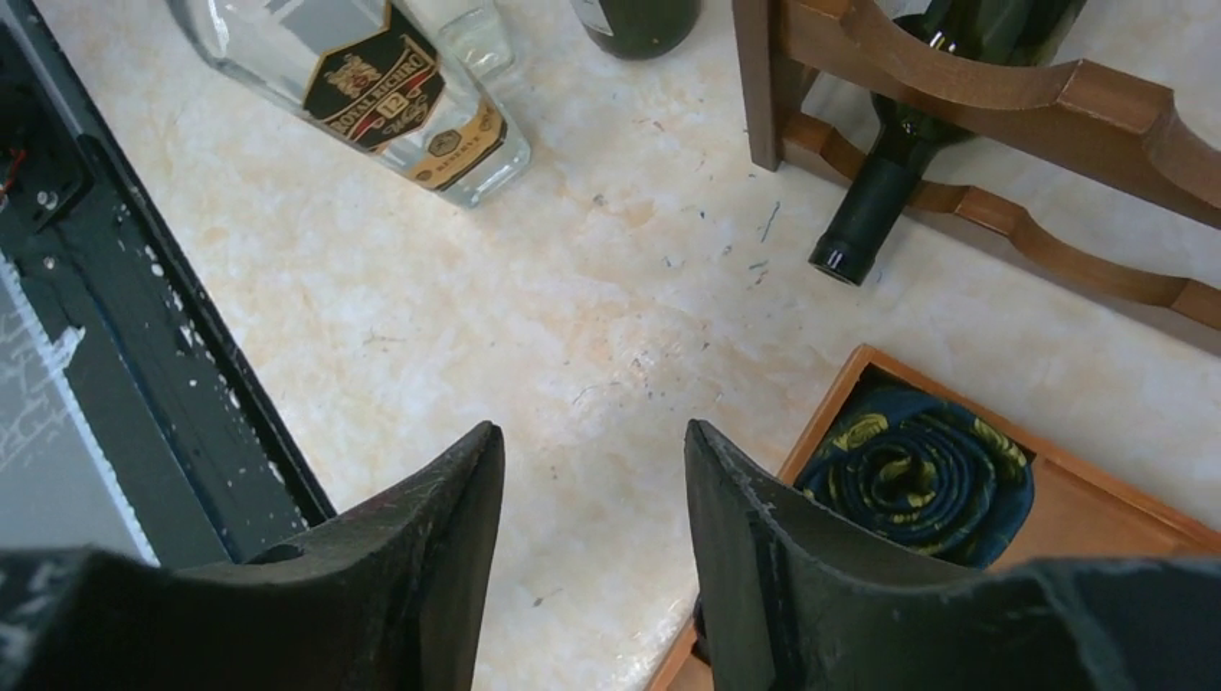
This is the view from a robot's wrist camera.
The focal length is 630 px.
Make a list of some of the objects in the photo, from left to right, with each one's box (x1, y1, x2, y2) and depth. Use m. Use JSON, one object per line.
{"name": "clear glass bottle", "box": [168, 0, 530, 207], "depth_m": 0.255}
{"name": "wooden tray", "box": [648, 346, 1221, 691], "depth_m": 0.297}
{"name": "wooden wine rack", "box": [733, 0, 1221, 356], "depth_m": 0.181}
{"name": "rolled dark blue cloth", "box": [796, 387, 1034, 569], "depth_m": 0.288}
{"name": "green wine bottle", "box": [809, 0, 1086, 285], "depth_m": 0.270}

